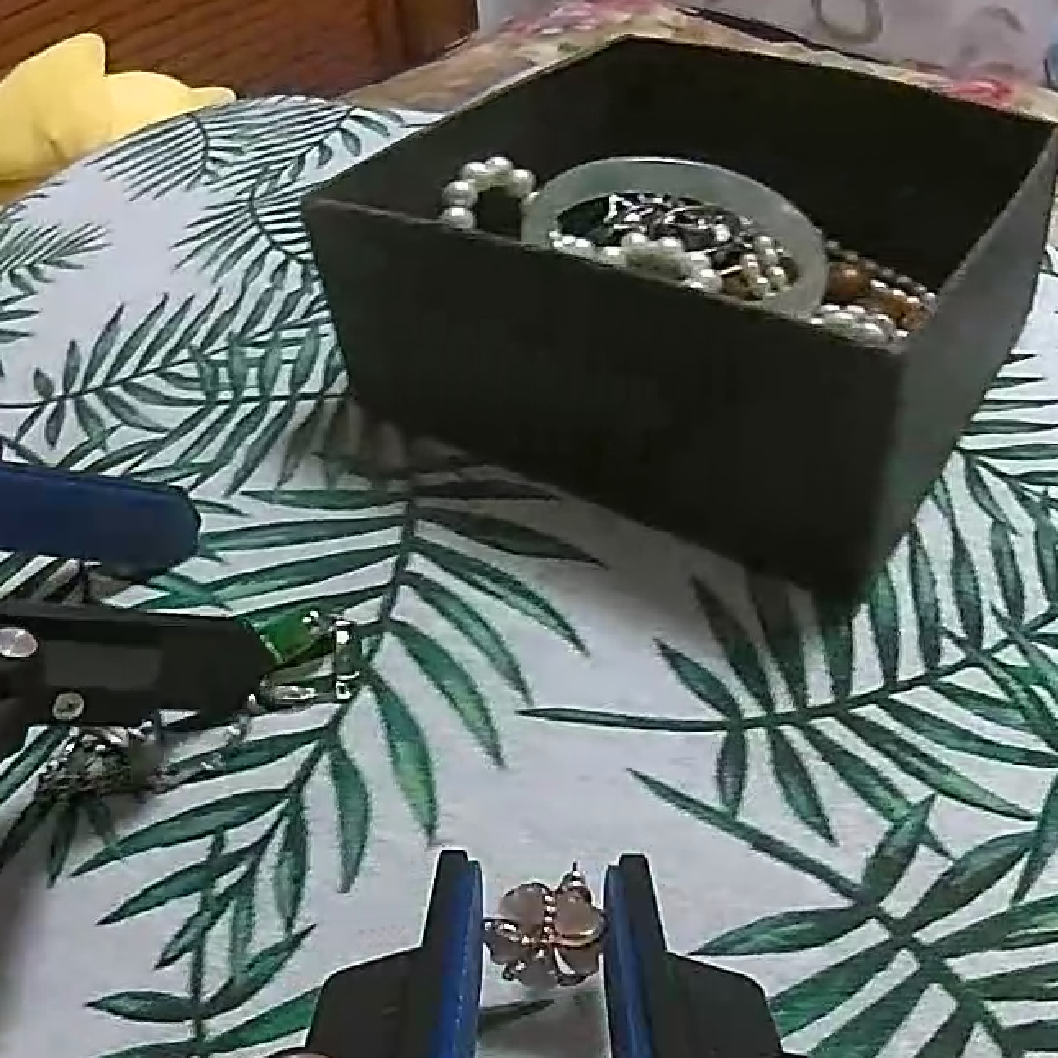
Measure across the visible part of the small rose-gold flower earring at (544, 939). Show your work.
Actual size ≈ 1.3 cm
Edge pixels: (544, 881), (544, 981)
Apparent size = 981 - 881 = 100 px
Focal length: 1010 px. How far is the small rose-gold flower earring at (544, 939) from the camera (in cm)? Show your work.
Distance = focal length · actual size / apparent size = 1010 · 1.3 / 100 = 13.1 cm
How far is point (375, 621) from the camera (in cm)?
18.9
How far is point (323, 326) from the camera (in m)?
0.261
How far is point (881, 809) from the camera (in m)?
0.152
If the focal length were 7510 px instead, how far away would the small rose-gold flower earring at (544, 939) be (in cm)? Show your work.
Distance = focal length · actual size / apparent size = 7510 · 1.3 / 100 = 97.6 cm
